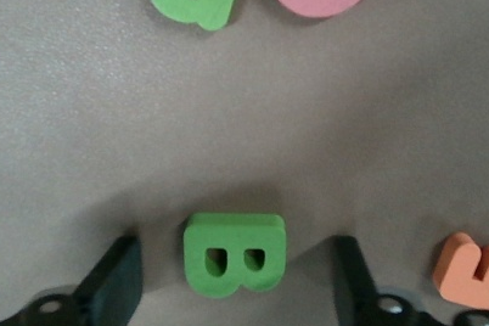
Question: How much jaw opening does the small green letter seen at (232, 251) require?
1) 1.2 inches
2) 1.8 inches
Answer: 1) 1.2 inches

